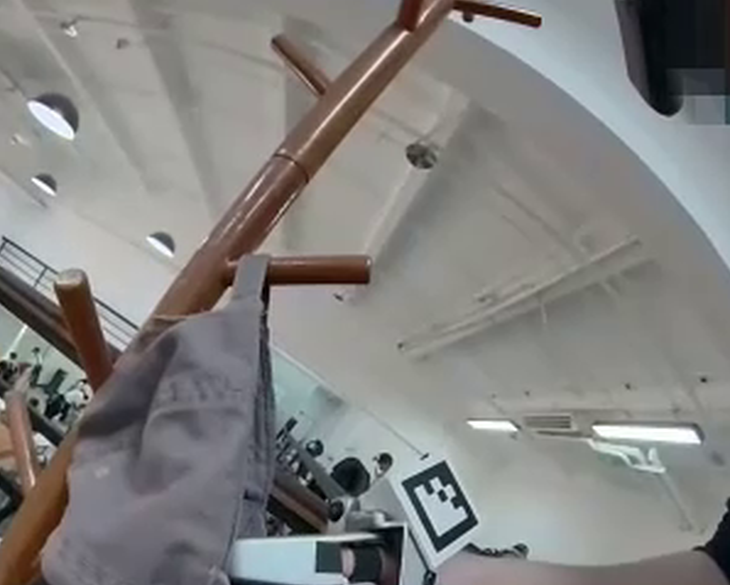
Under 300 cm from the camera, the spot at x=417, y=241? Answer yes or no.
No
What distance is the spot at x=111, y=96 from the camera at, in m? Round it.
3.98 m
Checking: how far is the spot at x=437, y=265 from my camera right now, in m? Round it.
4.58 m
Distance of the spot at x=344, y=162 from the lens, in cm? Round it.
403 cm
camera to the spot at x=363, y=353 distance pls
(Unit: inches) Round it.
237 in
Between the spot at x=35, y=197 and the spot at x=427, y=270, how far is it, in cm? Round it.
643 cm
